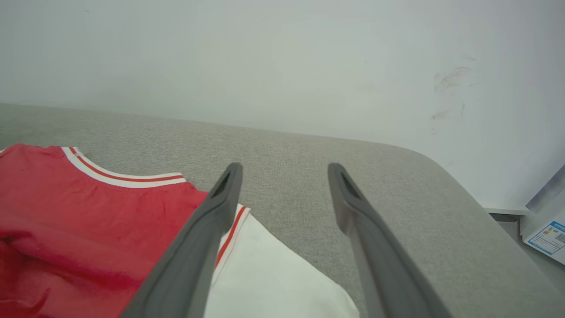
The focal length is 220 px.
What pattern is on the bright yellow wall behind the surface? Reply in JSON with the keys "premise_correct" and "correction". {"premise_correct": false, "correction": "The wall is pale white, not bright yellow, and it is plain apart from some scuff marks."}
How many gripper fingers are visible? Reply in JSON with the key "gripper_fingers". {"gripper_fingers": 2}
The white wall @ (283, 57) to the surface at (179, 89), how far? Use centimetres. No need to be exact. About 27 cm
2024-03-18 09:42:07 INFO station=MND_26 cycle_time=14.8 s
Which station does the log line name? MND_26
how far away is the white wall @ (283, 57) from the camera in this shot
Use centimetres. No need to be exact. About 49 cm
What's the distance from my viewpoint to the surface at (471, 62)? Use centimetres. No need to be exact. About 48 cm
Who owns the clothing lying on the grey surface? Can't tell from the photo
